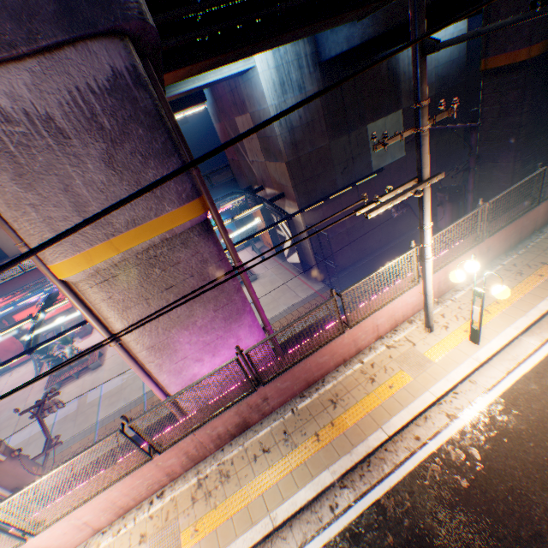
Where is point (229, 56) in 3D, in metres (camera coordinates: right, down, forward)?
(-1.43, -7.09, 8.91)

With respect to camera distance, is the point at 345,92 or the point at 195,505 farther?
the point at 345,92

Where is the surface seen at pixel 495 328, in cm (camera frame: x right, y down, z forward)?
(550, 135, 680)

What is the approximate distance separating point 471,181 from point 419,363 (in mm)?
7451

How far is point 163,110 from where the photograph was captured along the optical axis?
5.68 m

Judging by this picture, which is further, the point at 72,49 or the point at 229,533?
the point at 229,533

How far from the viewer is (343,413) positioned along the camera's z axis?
6281 mm

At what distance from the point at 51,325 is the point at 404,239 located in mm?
31742

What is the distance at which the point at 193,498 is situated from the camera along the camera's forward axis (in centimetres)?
586

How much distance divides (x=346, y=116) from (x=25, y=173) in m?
16.9

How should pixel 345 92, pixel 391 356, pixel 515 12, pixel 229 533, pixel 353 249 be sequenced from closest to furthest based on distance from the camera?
pixel 229 533, pixel 391 356, pixel 515 12, pixel 345 92, pixel 353 249

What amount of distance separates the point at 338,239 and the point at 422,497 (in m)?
16.7

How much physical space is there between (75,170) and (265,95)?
12.7 metres

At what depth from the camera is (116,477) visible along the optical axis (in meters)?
5.52

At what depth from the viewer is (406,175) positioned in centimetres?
2052

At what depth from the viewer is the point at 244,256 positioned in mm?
28750

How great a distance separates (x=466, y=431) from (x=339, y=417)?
2467 millimetres

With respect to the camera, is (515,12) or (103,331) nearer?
(103,331)

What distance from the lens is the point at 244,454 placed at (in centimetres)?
627

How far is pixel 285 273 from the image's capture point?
923 inches

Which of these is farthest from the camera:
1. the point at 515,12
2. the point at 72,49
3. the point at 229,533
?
the point at 515,12

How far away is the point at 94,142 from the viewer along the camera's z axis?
4703 mm

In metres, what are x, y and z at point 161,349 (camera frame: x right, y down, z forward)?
(-2.78, 1.87, 6.75)
